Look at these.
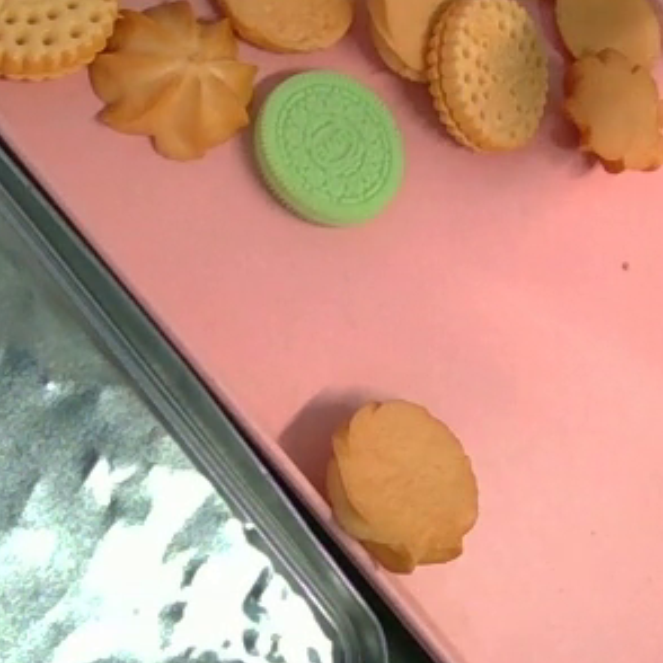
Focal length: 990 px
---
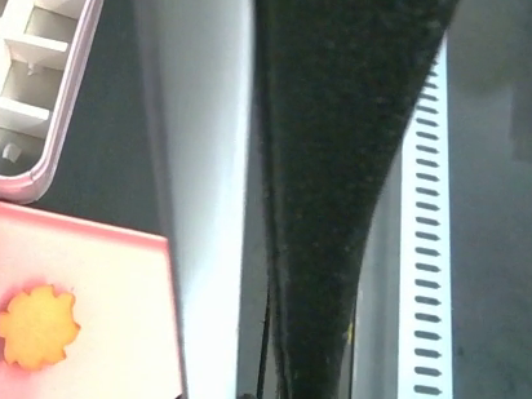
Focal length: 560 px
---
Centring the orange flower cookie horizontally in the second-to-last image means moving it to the right.
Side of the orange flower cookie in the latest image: left.
